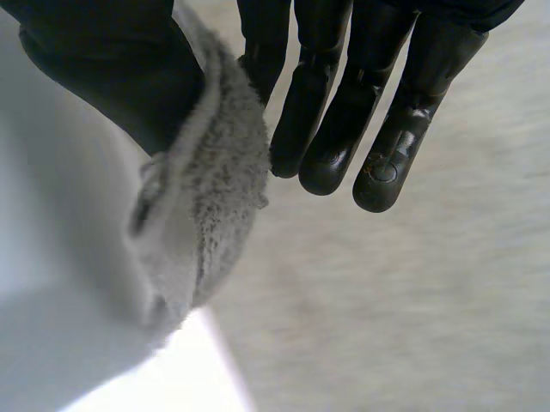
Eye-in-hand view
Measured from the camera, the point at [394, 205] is 573 mm away.
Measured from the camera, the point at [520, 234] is 537 mm away.
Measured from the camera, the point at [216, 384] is 530 mm away.
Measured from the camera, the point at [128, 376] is 366 mm away.
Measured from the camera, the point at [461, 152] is 562 mm away.
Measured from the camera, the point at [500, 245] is 541 mm away.
